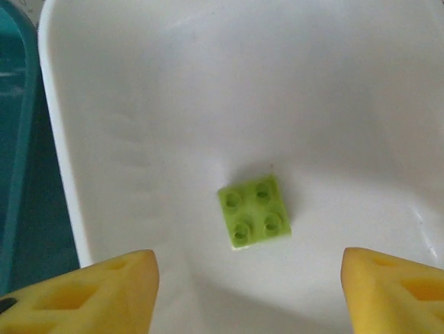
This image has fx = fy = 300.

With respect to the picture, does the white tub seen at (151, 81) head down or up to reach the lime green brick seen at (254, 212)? down
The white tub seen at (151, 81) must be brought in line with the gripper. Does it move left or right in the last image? right
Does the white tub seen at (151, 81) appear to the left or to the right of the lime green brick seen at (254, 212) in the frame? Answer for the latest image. left
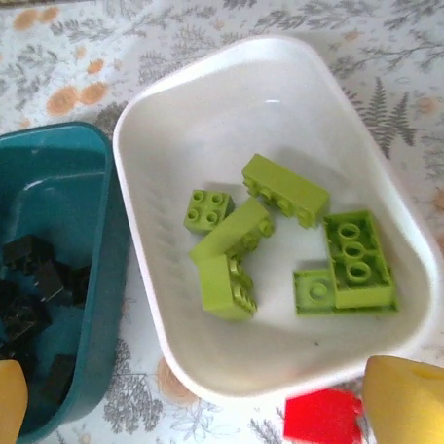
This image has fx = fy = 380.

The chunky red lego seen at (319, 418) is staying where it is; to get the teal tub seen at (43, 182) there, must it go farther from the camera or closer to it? closer
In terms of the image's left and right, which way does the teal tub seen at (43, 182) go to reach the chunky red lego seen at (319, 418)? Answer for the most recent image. right
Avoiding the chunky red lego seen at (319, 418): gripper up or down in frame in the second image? up
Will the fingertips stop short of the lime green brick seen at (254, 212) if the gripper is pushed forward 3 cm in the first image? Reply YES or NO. YES
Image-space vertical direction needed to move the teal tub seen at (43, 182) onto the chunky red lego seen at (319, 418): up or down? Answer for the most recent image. down
